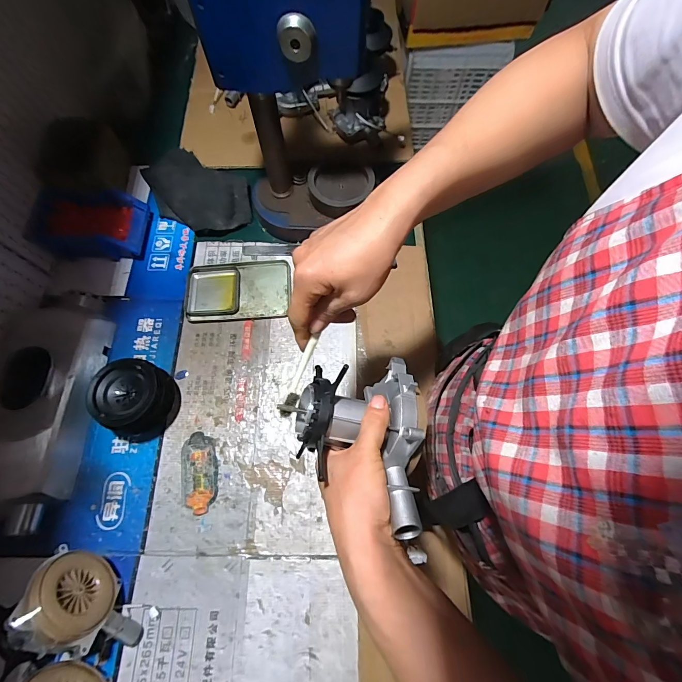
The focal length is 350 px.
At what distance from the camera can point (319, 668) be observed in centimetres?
48.3

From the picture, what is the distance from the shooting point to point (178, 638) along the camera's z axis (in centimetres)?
49.3

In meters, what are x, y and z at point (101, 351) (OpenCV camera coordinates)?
(-0.417, 0.017, 0.613)

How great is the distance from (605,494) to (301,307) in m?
0.228

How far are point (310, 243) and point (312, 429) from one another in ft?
0.525

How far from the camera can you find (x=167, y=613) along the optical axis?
0.501 m

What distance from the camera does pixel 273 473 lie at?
0.565 m

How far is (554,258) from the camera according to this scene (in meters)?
0.232

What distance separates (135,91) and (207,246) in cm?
38.4

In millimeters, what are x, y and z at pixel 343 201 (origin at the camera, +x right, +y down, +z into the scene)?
(5, -253, 643)

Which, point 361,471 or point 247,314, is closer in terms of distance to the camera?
point 361,471

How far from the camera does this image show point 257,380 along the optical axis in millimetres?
616

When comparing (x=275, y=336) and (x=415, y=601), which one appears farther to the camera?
(x=275, y=336)

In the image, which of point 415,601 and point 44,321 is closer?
point 415,601

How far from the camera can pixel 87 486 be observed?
55.6 cm

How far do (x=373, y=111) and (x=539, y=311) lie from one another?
716 millimetres

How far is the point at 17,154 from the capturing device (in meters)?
0.595

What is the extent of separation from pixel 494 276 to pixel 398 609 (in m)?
1.274

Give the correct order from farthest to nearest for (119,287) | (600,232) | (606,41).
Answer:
(119,287) → (606,41) → (600,232)

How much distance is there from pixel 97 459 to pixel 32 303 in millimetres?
301

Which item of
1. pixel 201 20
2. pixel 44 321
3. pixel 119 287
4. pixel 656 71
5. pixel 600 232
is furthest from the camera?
pixel 119 287

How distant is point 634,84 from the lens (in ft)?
0.775

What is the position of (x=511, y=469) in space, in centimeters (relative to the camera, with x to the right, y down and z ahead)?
(10.1, 7.7, 21.0)
